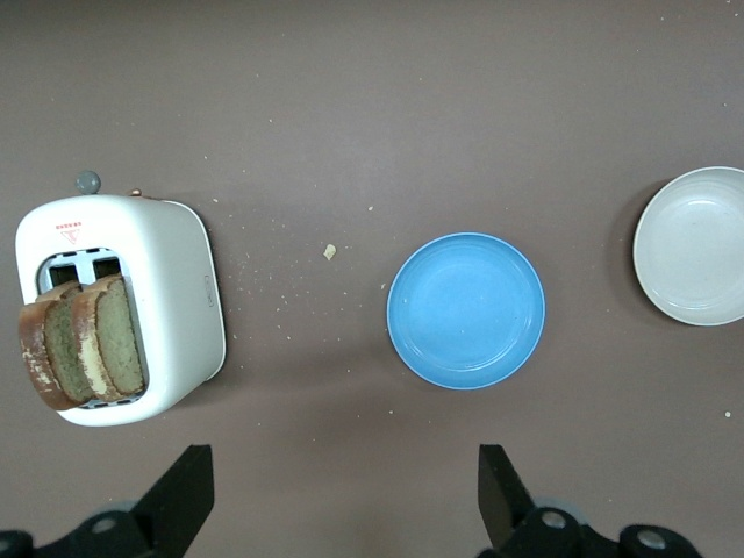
Tell me whether the jaws would still fall short of the white toaster at [173, 302] once pushed 610 mm along their axis. Write 1 for yes and 0 for no.
0
sideways move needed to align with the blue plate at [465, 309]? Tell me briefly.
125 mm right to line up with the blue plate at [465, 309].
Tell me how much farther the gripper must advance to line up with the blue plate at [465, 309]. Tell me briefly.
About 416 mm along the axis.
Does the robot need to move its hand up or down, as its camera sees things, to point at the white toaster at [173, 302]? Tell me briefly.
The answer is up.
Right or left: which way to slide the gripper toward the white toaster at [173, 302]? Tell me briefly.
From what I can see, left.
